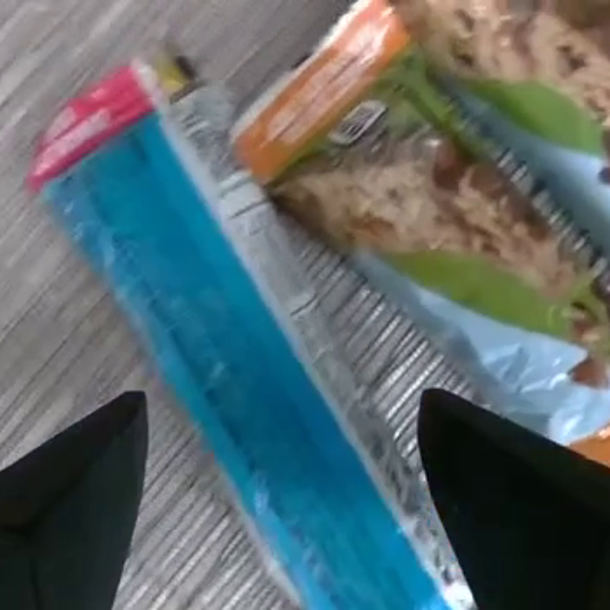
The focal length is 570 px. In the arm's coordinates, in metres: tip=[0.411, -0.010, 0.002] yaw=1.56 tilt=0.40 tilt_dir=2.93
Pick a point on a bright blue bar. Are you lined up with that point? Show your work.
Bright blue bar: at (222, 401)
Spot straight below the gripper: (286, 412)
Offset right in the image ~ -0.013 m
Offset up in the image ~ 0.003 m
Image right, in the arm's axes = (cos(yaw), sin(yaw)) = (cos(1.56), sin(1.56)) = (0.011, 1.000)
Image up, in the arm's axes = (-sin(yaw), cos(yaw)) = (-1.000, 0.011)
Move = offset right * image right + offset up * image up = -0.013 * (0.011, 1.000) + 0.003 * (-1.000, 0.011) = (-0.003, -0.013) m
Goal = tip + move = (0.411, -0.010) + (-0.003, -0.013) = (0.408, -0.023) m
Distance to move = sqrt((-0.003)**2 + (-0.013)**2) = 0.013 m
Lined up (within 0.02 m)? 0.013 < 0.02, so yes
